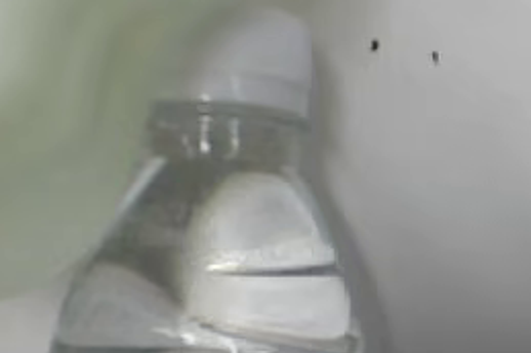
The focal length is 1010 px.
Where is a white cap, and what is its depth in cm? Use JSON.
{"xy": [255, 64], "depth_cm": 16.4}
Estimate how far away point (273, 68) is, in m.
0.17
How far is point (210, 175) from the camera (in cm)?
16.3
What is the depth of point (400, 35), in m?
0.20
